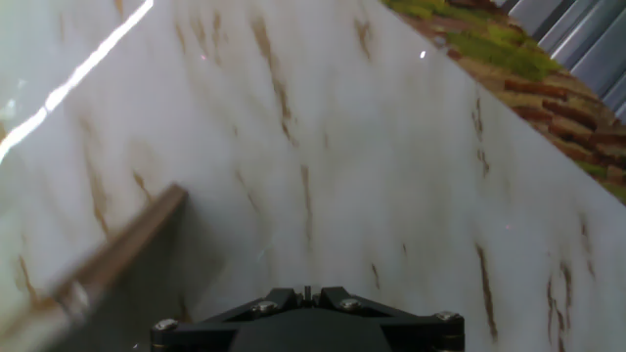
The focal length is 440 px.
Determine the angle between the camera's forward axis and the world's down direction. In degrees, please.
Approx. 3°
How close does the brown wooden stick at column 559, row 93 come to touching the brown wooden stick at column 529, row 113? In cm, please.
Approx. 1.2 cm
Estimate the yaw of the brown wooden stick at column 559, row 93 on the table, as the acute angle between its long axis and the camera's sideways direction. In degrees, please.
Approx. 11°
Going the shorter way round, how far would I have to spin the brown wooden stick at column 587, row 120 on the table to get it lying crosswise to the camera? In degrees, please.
Approx. 25°
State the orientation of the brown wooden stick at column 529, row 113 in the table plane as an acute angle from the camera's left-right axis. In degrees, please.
Approx. 9°
